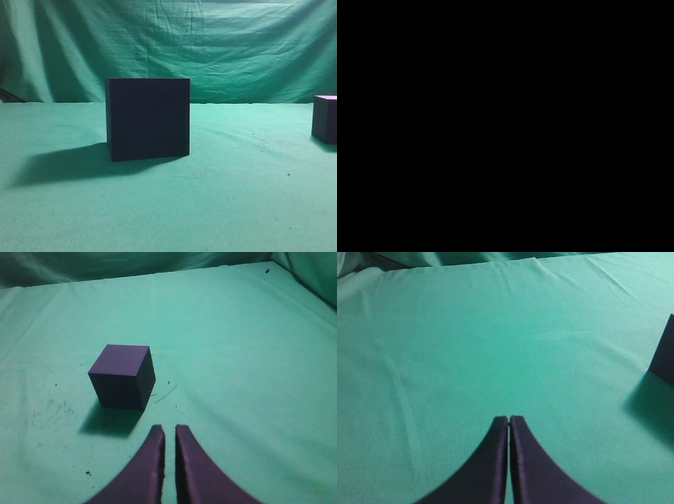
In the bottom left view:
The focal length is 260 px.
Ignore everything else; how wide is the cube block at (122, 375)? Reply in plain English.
3.3 inches wide.
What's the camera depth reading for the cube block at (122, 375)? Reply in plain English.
Roughly 10.9 inches from the viewpoint.
